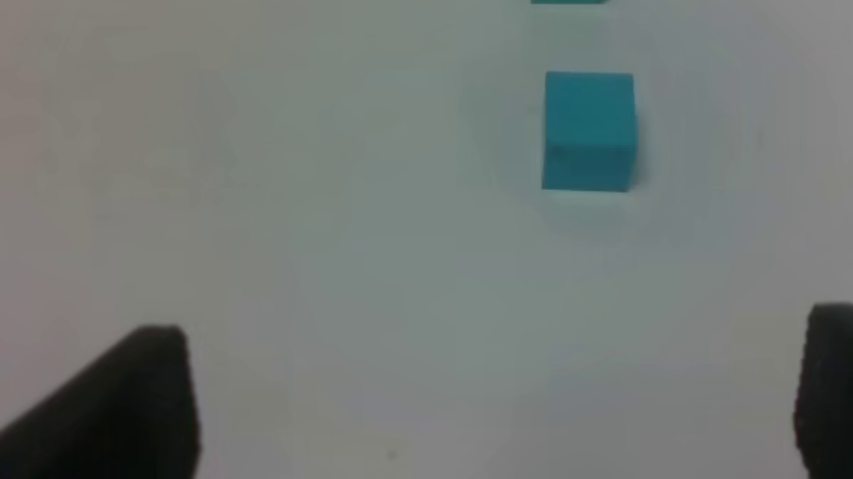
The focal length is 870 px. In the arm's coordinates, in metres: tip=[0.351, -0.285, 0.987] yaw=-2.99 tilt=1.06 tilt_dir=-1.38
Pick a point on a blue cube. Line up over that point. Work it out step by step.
Blue cube: pixel (588, 131)
Where the gripper would land: below the image
Gap right in the image ~ 0.047 m
Gap up in the image ~ 0.184 m
Image right, in the arm's axes = (cos(yaw), sin(yaw)) = (cos(-2.99), sin(-2.99)) = (-0.989, -0.151)
Image up, in the arm's axes = (-sin(yaw), cos(yaw)) = (0.151, -0.989)
Move = gap right * image right + gap up * image up = 0.047 * (-0.989, -0.151) + 0.184 * (0.151, -0.989) = (-0.019, -0.189) m
Goal = tip + move = (0.351, -0.285) + (-0.019, -0.189) = (0.332, -0.474) m
Length of the move = sqrt((-0.019)**2 + (-0.189)**2) = 0.190 m
Lined up before the move (within 0.02 m)? 0.190 >= 0.02, so no
